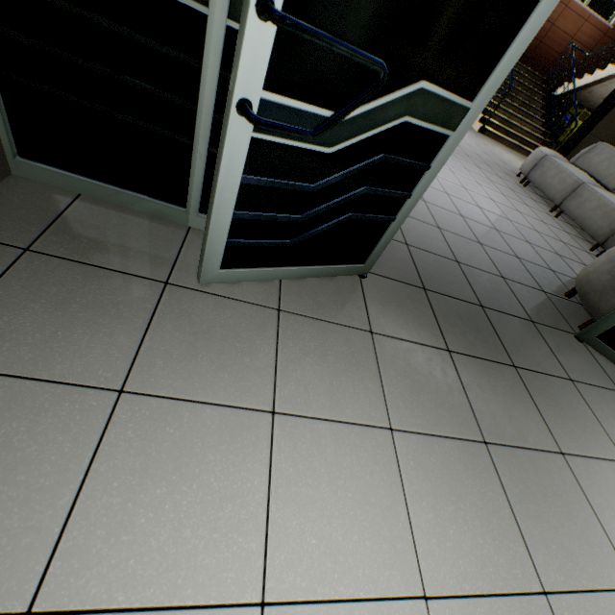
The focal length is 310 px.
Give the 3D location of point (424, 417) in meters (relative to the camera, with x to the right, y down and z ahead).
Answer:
(0.52, 0.49, 1.36)

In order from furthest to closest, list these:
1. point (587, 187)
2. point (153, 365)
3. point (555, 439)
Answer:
point (587, 187) → point (555, 439) → point (153, 365)

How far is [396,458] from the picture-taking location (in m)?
1.18

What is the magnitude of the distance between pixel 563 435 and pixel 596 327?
4.01 feet

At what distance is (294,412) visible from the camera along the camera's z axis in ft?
3.76

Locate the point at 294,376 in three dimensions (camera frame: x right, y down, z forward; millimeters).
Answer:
(-53, 279, 1248)

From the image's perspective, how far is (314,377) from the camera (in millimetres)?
1282

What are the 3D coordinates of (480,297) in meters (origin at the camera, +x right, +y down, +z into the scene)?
(1.30, -0.08, 2.30)

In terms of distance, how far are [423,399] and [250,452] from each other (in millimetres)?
842

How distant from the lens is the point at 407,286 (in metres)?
2.01

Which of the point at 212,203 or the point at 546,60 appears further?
the point at 546,60

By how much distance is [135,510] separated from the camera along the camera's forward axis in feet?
2.63

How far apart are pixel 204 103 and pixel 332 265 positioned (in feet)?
3.02

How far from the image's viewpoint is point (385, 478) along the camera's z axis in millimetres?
1113

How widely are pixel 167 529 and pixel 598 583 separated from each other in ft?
5.15

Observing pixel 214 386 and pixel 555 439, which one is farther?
pixel 555 439

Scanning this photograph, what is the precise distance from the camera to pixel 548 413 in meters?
1.70

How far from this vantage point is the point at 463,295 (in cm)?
222

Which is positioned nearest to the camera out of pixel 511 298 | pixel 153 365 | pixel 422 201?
pixel 153 365

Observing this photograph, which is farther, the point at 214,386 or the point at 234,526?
the point at 214,386

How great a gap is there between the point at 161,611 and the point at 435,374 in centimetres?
136

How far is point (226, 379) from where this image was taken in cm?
113

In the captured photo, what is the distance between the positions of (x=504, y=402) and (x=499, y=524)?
0.64 meters
